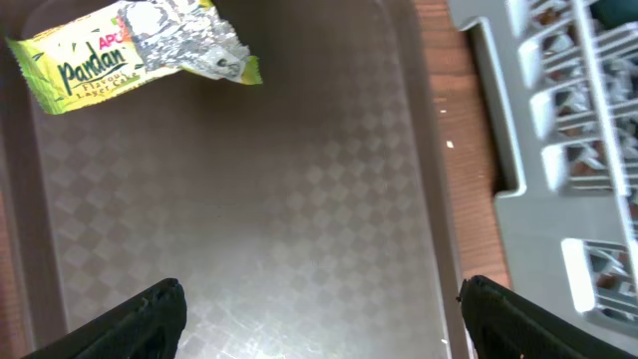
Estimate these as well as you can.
1. I'm trying to aim at the wrapper at [94, 58] — tell me the sideways and up/down shift.
Left by 0.150 m, up by 0.051 m
2. Right or left: which way to slide the gripper toward the brown tray at [260, 190]?
Left
3. Along the gripper's pointing direction, how far is the fingertip plane from the wrapper at [94, 58]?
0.155 m
4. How much more must the gripper move forward for its fingers to be level with the brown tray at [260, 190]?
0.144 m
